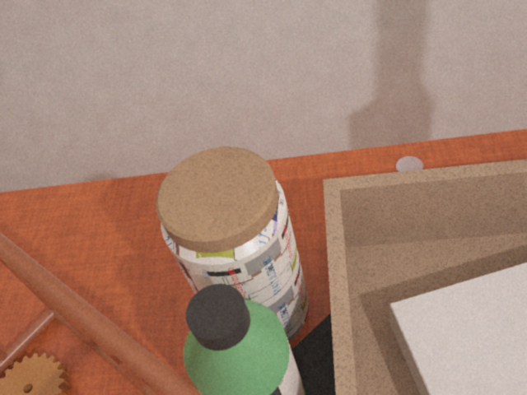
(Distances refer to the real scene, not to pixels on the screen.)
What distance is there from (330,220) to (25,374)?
0.25m

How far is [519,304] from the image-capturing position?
34.3 cm

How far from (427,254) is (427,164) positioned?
3.80 inches

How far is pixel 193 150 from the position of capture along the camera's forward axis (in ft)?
2.83

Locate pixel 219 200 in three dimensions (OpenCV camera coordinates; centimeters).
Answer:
(-2.4, 0.2, 29.4)

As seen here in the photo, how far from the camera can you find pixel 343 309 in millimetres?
316

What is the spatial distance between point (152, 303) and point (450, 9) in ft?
1.68

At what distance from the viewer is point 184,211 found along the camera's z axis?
0.964ft

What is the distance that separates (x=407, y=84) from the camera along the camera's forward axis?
75.7 cm

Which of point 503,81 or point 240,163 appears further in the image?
point 503,81

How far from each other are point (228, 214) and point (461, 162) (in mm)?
264

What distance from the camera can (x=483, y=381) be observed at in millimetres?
317

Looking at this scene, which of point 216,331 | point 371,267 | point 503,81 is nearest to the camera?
point 216,331

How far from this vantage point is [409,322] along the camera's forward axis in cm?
34.8

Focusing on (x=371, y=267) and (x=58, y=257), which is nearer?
(x=371, y=267)

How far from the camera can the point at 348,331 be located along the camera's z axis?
0.31m

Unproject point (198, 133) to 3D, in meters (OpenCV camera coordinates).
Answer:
(-0.101, -0.099, 0.834)

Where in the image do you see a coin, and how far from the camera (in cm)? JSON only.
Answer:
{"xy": [408, 164], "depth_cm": 47.2}
